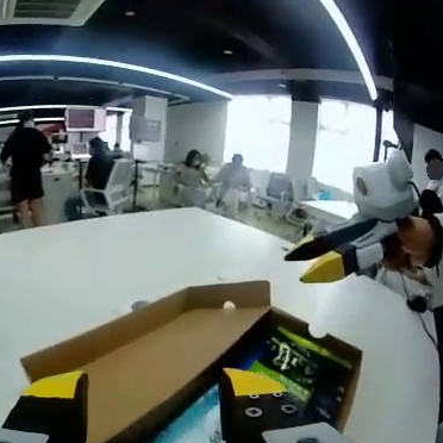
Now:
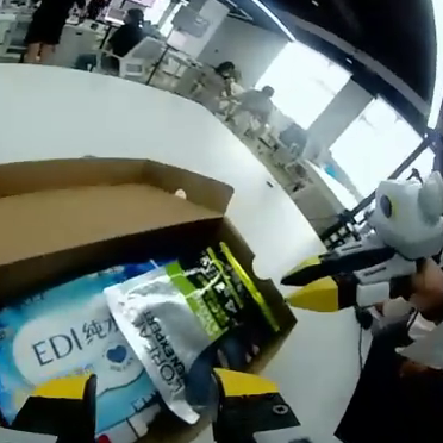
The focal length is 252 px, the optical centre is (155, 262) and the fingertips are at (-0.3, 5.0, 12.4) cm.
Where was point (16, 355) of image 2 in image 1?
out of view
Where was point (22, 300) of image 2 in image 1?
[152, 439]
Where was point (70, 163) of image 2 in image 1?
[128, 321]
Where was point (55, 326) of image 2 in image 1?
out of view
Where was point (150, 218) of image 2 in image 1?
[221, 339]
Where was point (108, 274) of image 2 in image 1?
[211, 393]
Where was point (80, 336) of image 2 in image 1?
out of view
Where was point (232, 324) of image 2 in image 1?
[316, 382]
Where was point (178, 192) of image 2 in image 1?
[225, 304]
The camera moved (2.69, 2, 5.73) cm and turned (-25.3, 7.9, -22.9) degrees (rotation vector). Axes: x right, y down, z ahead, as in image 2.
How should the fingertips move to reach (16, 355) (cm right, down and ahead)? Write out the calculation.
In image 1: out of view, so can't triangulate
Estimated depth ≈ 15.7 cm
Right of the camera ≈ -10.3 cm
Down from the camera ≈ 6.9 cm
Offset = (right, down, depth) - fingertips = (-10.3, 6.9, 15.7) - (-0.3, 5.0, 12.4) = (-10.0, 1.9, 3.3) cm
If I closed now, would that point be between the fingertips? no
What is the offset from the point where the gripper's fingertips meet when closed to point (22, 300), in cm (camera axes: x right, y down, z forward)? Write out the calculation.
In image 1: (152, 439)
Lens distortion: large, but it mostly cancels out here
Corrected for the turn = (152, 439) rotated by (25.3, -7.9, 22.9) degrees = (82, 291)
Disparity in x = 82 - 22 = 60 px
Pixels from centre = 82 - 155 = -73 px
Depth = (focal length × move right - pixels from centre × move ahead) / disparity = (252 × 2.69 - (-73) × 5.73) / 60 = (677.88 - (-418.29)) / 60 = 1096.17 / 60 = 18.3 cm
Right of the camera ≈ -10.9 cm
Down from the camera ≈ 3.1 cm
Offset = (right, down, depth) - fingertips = (-10.9, 3.1, 18.3) - (-0.3, 5.0, 12.4) = (-10.6, -1.9, 5.9) cm
If I closed now, would that point be between the fingertips? no
